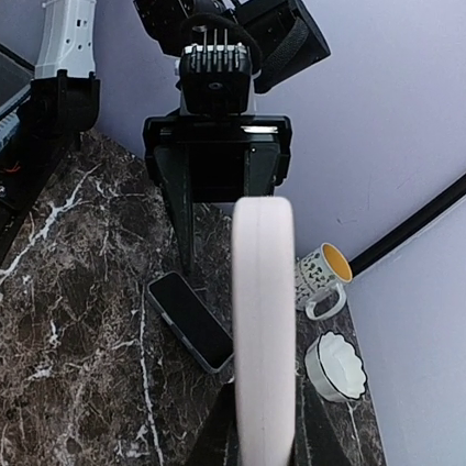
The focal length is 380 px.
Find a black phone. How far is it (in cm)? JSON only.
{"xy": [172, 297], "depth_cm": 49.3}
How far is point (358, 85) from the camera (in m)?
0.662
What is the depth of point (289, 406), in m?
0.068
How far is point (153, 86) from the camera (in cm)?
62.8
